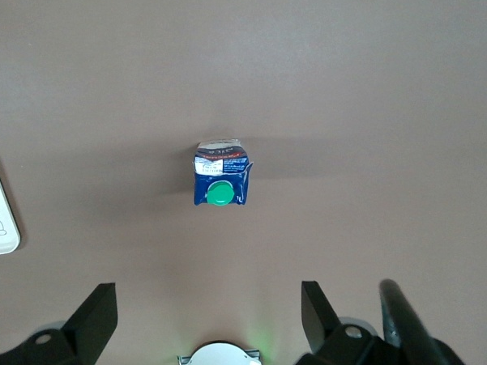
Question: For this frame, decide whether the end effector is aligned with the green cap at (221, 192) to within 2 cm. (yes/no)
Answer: yes

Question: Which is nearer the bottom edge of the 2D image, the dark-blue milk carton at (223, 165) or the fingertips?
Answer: The fingertips.

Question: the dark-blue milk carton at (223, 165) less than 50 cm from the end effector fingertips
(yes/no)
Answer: yes

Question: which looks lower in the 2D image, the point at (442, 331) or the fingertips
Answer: The point at (442, 331).

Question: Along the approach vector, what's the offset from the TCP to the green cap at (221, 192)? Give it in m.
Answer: Roughly 0.233 m.

